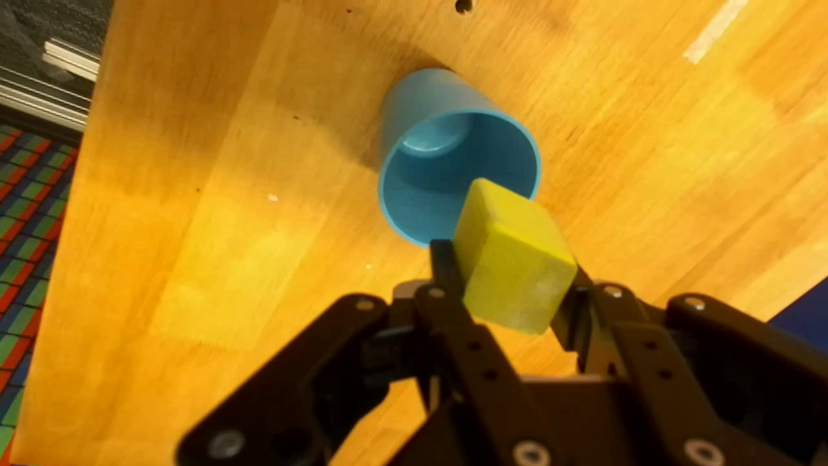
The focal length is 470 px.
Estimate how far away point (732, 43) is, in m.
0.28
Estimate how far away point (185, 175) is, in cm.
28.1
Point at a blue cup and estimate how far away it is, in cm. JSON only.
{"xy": [453, 143], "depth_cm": 27.7}
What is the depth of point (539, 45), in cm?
26.6
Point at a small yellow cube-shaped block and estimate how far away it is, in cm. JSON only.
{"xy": [515, 259], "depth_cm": 13.8}
